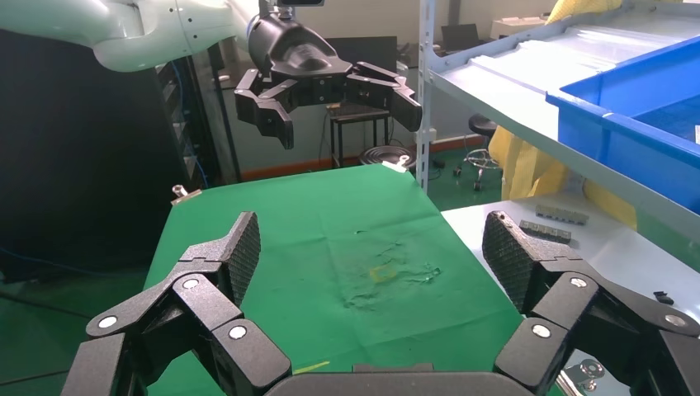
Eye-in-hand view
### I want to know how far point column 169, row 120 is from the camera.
1.689 m

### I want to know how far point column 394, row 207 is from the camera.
0.818 m

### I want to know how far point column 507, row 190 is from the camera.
1.030 m

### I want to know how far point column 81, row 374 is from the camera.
0.073 m

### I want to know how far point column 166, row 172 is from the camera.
1.795 m

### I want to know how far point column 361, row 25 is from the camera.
2.404 m

